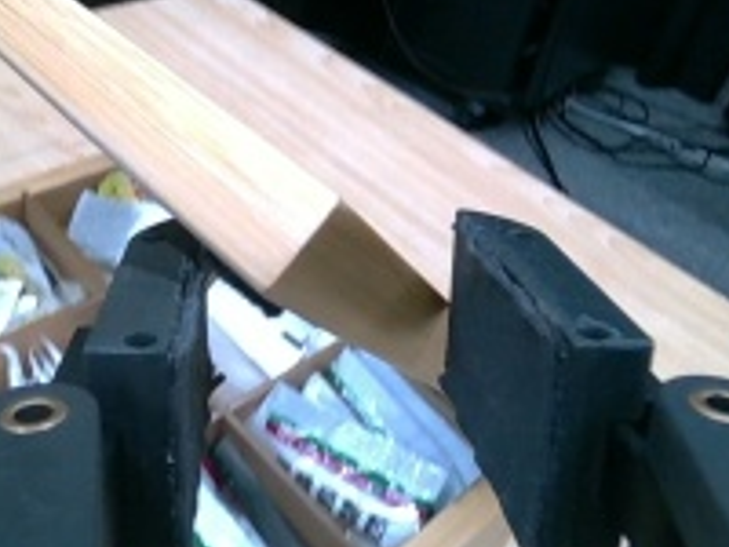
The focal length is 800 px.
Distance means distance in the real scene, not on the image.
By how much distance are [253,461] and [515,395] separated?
0.616ft

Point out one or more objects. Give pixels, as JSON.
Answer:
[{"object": "lid", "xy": [96, 85]}]

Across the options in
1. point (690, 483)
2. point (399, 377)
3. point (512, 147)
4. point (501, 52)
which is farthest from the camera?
point (512, 147)

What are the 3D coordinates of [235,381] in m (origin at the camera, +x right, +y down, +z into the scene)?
(-0.047, 0.039, 0.286)

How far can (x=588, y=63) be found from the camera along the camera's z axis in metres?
1.97

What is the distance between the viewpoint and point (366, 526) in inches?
9.84

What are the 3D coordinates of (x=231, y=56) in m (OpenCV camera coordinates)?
(-0.103, -0.167, 0.592)

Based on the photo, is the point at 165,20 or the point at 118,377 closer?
the point at 118,377

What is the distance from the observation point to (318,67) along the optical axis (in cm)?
60.5

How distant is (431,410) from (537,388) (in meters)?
0.20

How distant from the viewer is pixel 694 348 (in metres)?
0.45

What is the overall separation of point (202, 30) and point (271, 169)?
0.58 meters

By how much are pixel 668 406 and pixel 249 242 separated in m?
0.04

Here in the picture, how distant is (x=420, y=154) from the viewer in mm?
540

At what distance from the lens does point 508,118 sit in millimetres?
1929

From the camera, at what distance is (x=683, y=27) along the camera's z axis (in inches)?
83.17

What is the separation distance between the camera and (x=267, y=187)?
0.263 feet

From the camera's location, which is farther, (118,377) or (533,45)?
(533,45)
